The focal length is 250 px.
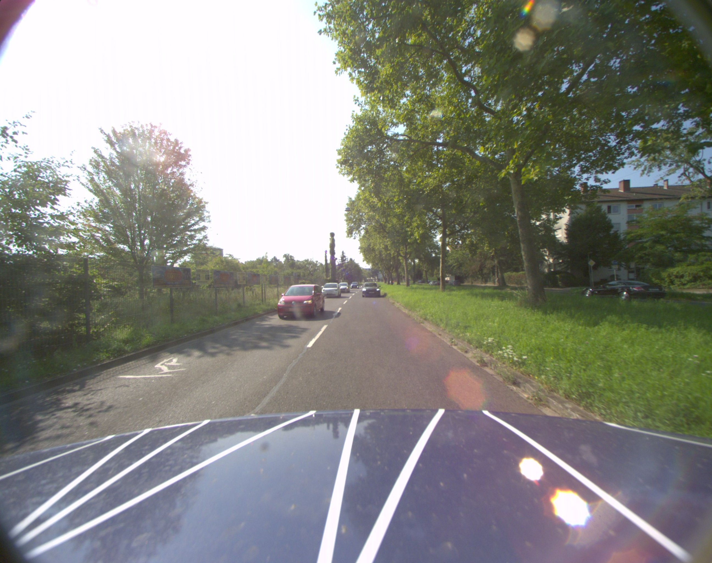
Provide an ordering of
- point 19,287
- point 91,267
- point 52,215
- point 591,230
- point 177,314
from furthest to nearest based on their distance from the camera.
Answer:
point 591,230
point 177,314
point 52,215
point 91,267
point 19,287

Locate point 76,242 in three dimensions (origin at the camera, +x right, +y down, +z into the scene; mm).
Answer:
(-7852, -1176, 6990)

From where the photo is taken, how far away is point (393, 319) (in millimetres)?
10527

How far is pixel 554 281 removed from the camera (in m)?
34.4

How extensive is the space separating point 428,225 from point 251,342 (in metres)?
19.8

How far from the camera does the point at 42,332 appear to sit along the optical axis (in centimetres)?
604

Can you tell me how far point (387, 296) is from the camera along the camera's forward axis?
82.0 ft

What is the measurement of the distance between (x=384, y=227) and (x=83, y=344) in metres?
33.8

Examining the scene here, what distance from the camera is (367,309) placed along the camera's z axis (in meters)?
14.9

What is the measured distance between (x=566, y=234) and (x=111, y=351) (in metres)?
50.2

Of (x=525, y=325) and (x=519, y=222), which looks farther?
(x=519, y=222)

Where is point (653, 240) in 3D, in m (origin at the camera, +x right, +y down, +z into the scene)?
(30.98, -4.53, 26.12)

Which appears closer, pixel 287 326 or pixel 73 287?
pixel 73 287

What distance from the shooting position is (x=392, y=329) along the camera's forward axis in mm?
8603

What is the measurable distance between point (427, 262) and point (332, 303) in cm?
6540

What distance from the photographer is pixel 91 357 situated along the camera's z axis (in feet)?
16.8

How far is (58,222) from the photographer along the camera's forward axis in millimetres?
5575

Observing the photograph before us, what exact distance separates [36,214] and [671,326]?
14422mm

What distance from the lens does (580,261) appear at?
112 feet

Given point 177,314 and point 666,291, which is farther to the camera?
point 666,291

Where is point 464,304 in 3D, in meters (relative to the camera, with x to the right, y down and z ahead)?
(4.79, 0.90, 11.17)

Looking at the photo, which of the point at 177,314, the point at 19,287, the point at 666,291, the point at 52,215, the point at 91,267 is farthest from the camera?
the point at 666,291

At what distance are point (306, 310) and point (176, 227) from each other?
34.4ft
